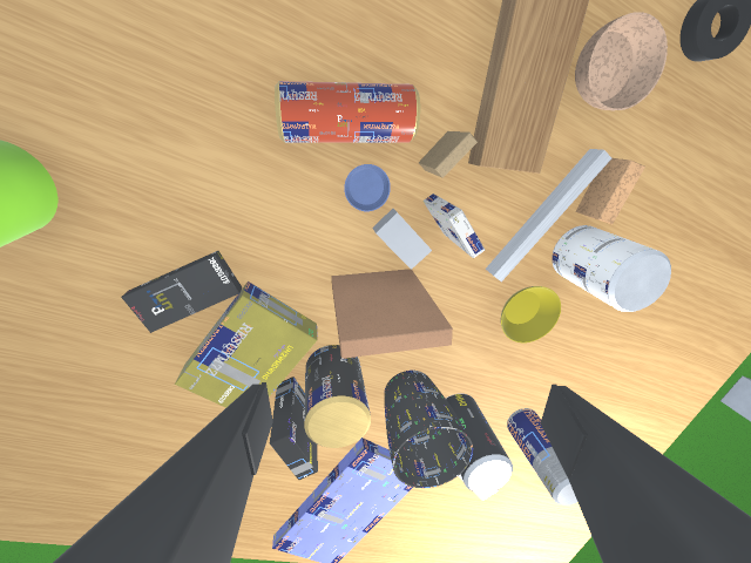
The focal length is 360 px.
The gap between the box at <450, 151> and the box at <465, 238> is 3 cm.
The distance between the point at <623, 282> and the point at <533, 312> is 14 cm.
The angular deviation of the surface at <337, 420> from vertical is 90°.
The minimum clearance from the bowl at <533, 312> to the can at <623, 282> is 2 cm.
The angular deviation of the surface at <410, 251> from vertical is 90°.
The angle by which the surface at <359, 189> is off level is 0°.
